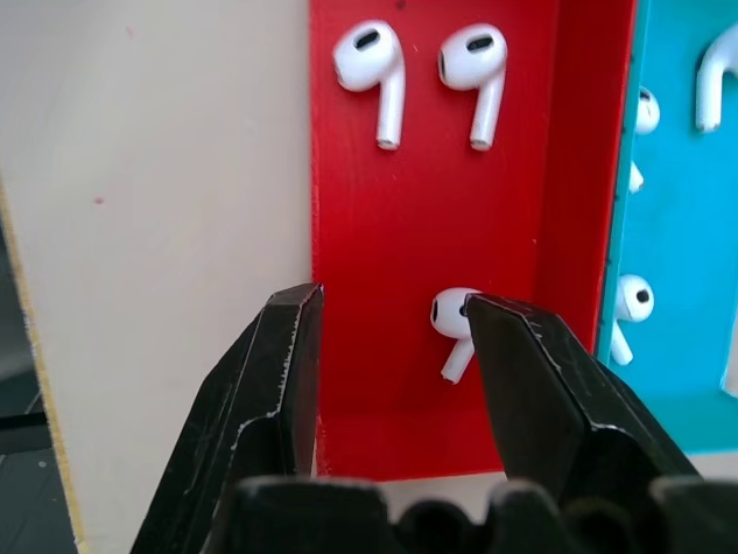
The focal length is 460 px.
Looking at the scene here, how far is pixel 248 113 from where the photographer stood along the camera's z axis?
125 millimetres

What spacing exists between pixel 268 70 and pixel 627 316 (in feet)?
0.424

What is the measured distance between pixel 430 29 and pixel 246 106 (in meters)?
0.055

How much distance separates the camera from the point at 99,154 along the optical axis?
4.81 inches

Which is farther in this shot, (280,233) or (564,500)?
(280,233)

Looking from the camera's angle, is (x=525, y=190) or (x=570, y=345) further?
(x=525, y=190)

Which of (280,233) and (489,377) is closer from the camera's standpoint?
(489,377)

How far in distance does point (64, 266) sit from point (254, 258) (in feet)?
0.174

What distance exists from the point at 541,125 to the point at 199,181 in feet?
0.329

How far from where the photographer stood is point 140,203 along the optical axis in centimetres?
12.6

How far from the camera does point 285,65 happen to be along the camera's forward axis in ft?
0.408

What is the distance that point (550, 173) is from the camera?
13.6cm

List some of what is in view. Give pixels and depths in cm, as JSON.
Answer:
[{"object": "red tray", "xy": [427, 207], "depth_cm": 13.6}]

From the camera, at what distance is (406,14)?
0.405 feet

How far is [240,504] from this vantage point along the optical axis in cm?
5.1

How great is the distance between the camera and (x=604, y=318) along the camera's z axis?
4.73 inches

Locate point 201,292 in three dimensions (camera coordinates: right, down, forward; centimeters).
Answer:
(-4.9, 0.4, 13.4)

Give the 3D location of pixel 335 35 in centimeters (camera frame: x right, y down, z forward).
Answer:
(-0.9, -6.5, 12.2)
